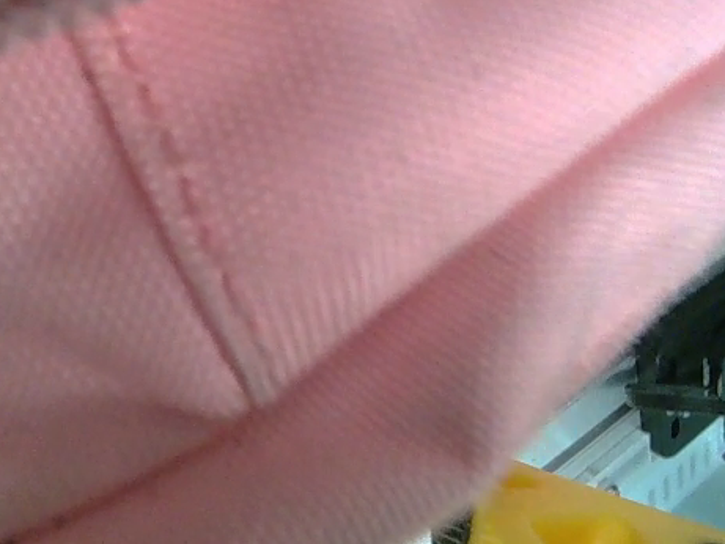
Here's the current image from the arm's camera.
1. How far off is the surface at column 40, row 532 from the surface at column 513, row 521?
About 5.4 cm
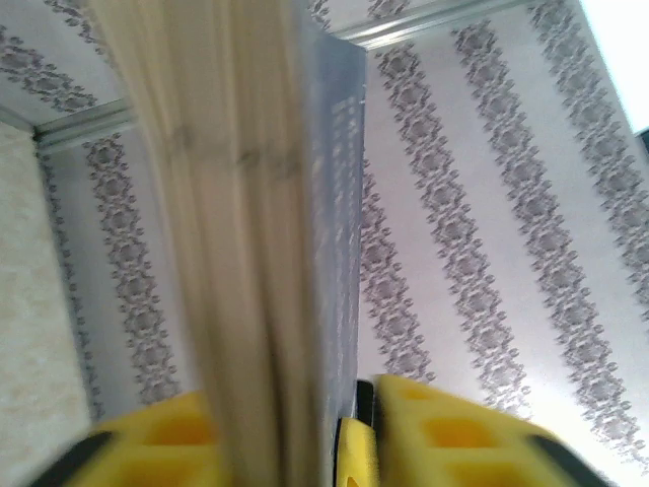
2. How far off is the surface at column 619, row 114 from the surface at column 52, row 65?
About 86.8 cm
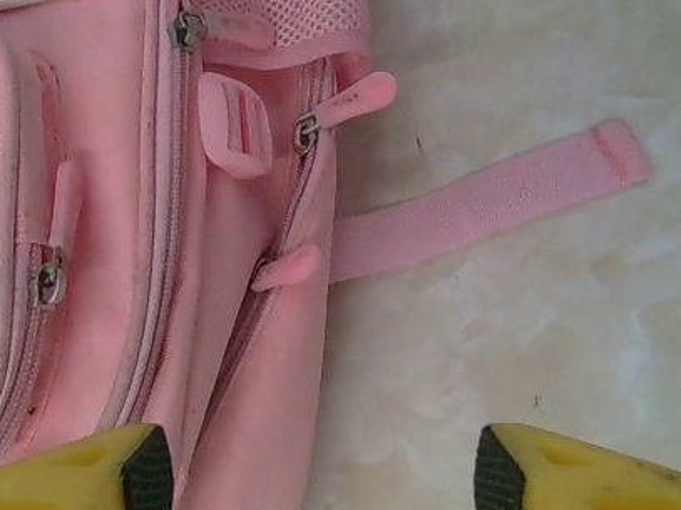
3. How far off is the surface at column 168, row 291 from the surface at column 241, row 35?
About 9.8 cm
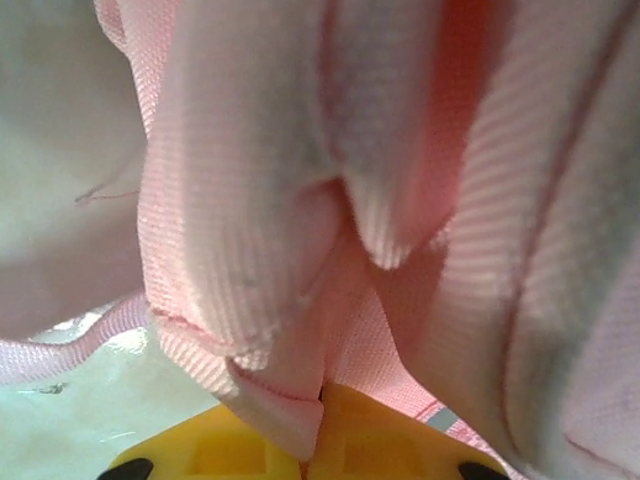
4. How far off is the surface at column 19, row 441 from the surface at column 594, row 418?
About 14.8 cm
